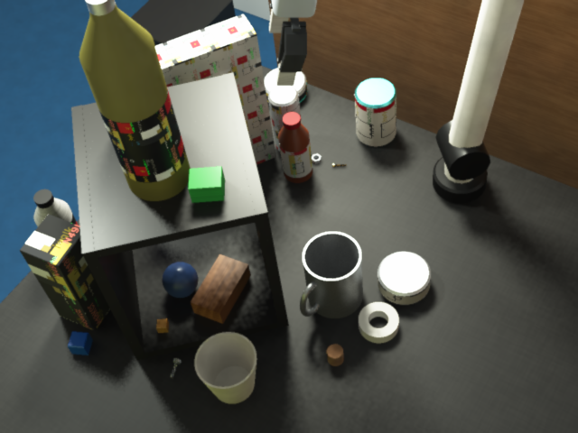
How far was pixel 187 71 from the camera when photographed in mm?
1328

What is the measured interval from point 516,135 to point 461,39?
0.239m

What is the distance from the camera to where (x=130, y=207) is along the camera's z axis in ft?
3.731

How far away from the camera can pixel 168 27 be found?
280.5cm

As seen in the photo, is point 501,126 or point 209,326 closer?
point 209,326

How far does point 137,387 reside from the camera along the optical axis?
1.312m

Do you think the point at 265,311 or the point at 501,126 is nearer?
the point at 265,311

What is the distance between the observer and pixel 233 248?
56.43 inches

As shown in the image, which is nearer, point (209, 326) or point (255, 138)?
point (209, 326)

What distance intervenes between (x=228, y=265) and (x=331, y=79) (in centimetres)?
66.3

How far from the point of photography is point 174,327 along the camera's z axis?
1.352 metres

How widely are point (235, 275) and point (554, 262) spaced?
0.521 m

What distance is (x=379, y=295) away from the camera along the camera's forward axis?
137.1 cm

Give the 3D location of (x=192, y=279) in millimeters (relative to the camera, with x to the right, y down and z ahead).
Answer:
(-154, 101, 1352)

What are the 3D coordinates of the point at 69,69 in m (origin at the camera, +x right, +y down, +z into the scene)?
(-0.825, -0.556, 3.181)

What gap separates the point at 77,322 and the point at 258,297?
0.993ft

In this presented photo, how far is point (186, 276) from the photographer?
1.345 metres

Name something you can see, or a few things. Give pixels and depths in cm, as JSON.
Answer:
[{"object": "block", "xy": [207, 184], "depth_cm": 111.0}]
